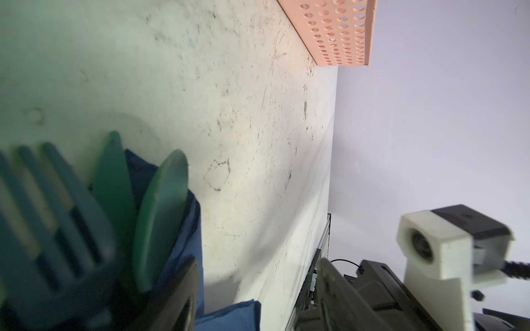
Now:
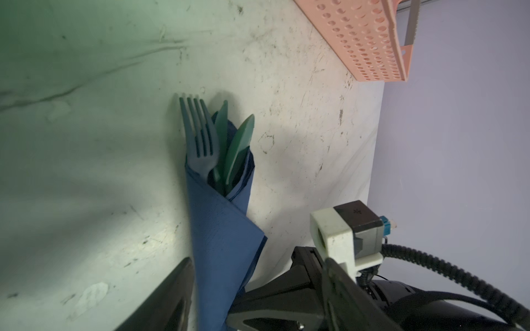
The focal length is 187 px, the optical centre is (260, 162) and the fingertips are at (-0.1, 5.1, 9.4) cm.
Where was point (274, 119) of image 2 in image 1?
[227, 135]
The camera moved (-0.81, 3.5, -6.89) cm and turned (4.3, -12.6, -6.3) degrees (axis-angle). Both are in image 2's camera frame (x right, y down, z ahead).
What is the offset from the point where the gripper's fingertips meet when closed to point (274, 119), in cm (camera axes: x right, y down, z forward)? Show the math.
In image 1: (227, 135)
Lens distortion: small
Without the rotation = (227, 135) rotated by (-4.3, 12.6, 6.3) degrees = (271, 148)
Shift in y = 148 − 119 = 29 px
Pixels from centre = 148 − 162 = -14 px
Depth = (focal length × move down − pixels from centre × move ahead) / shift = (187 × 3.5 − (-14) × (-6.89)) / 29 = (654.5 − 96.46) / 29 = 558.04 / 29 = 19.2 cm
Right of the camera ≈ 1.5 cm
Down from the camera ≈ -4.2 cm
Offset = (right, down, depth) − fingertips = (1.5, -4.2, 19.2) − (-0.1, 5.1, 9.4) = (1.6, -9.3, 9.8) cm
Between the fingers? no
